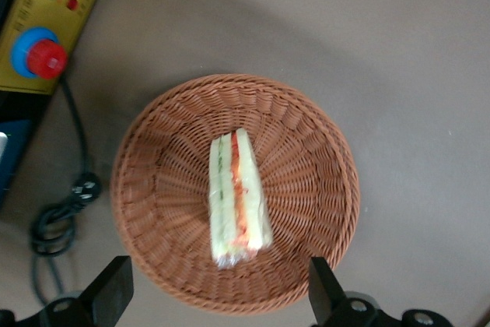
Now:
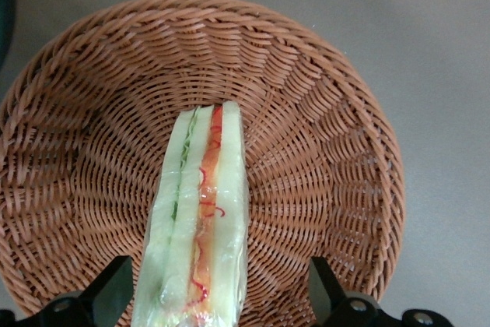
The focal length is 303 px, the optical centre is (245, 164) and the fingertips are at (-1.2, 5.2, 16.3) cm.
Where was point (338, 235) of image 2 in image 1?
[325, 197]
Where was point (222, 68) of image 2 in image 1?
[231, 109]
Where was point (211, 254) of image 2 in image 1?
[245, 211]
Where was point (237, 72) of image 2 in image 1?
[241, 109]
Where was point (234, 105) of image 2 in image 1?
[242, 130]
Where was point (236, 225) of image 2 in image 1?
[255, 195]
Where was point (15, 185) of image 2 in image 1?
[127, 202]
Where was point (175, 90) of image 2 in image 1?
[206, 127]
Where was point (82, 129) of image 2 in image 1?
[155, 162]
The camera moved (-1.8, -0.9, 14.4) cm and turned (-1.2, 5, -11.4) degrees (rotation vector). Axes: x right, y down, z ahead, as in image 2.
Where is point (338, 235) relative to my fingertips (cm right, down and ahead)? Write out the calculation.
In image 1: (325, 197)
Lens distortion: small
Without the rotation = (325, 197) rotated by (1.2, -5, 11.4) degrees = (290, 202)
Parallax in x = 290 − 338 = -48 px
Pixels from centre = 290 − 245 = 45 px
Depth = (focal length × move right − pixels from centre × move ahead) / parallax = (303 × (-1.8) − 45 × 14.4) / (-48) = (-545.4 − 648) / (-48) = -1193.4 / (-48) = 24.9 cm
Right of the camera = (x − centre x) × depth / focal length = (338 − 245) × 24.9 / 303 = 7.6 cm
Down from the camera = (y − centre y) × depth / focal length = (235 − 164) × 24.9 / 303 = 5.8 cm
From the fingertips = (right, down, depth) − fingertips = (7.6, 5.8, 24.9) − (-1.2, 5.2, 16.3) = (8.8, 0.6, 8.6) cm
Between the fingers? no
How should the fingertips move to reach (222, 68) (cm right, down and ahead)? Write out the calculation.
In image 1: (231, 109)
Lens distortion: small
Without the rotation = (231, 109) rotated by (1.2, -5, 11.4) degrees = (216, 98)
Parallax in y = 98 − 68 = 30 px
Pixels from centre = 98 − 164 = -66 px
Depth = (focal length × move down − pixels from centre × move ahead) / parallax = (303 × (-0.9) − (-66) × 14.4) / 30 = (-272.7 − (-950.4)) / 30 = 677.7 / 30 = 22.6 cm
Right of the camera = (x − centre x) × depth / focal length = (222 − 245) × 22.6 / 303 = -1.7 cm
Down from the camera = (y − centre y) × depth / focal length = (68 − 164) × 22.6 / 303 = -7.2 cm
From the fingertips = (right, down, depth) − fingertips = (-1.7, -7.2, 22.6) − (-1.2, 5.2, 16.3) = (-0.5, -12.4, 6.3) cm
Between the fingers? no
